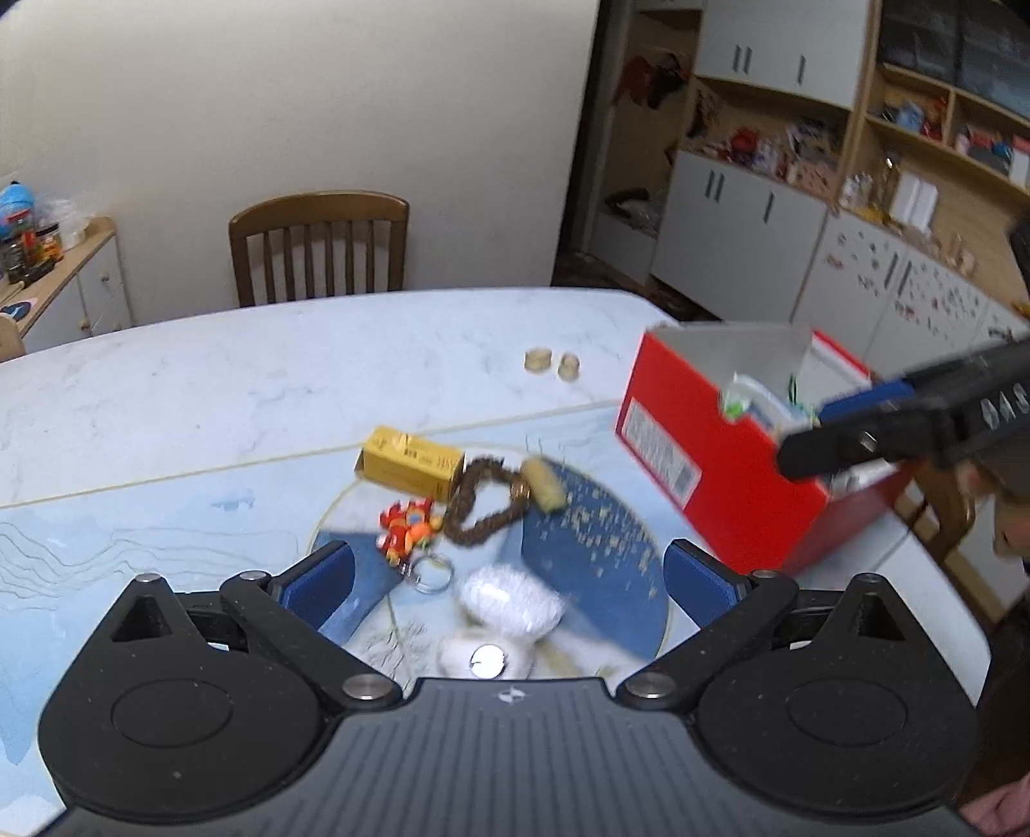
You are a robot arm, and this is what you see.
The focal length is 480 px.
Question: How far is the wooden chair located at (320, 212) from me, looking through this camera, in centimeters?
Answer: 102.6 cm

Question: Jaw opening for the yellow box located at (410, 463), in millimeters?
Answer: 43 mm

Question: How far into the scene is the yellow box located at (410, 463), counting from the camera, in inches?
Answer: 13.3 in

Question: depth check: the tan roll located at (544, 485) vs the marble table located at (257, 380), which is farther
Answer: The marble table

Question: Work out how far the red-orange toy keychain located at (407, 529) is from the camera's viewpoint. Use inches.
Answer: 12.5 in

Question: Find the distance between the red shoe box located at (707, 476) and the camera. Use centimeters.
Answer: 34.2 cm

